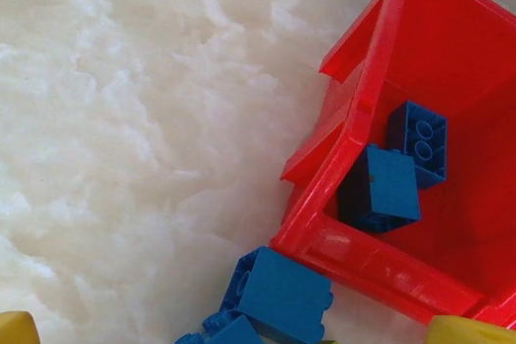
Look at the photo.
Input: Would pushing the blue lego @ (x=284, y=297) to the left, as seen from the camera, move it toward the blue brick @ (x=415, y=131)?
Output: No
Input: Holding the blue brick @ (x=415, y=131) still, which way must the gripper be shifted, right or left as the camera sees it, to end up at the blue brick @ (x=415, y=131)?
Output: Right
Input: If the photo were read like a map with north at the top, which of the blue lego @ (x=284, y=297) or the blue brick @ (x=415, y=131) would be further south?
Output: The blue lego
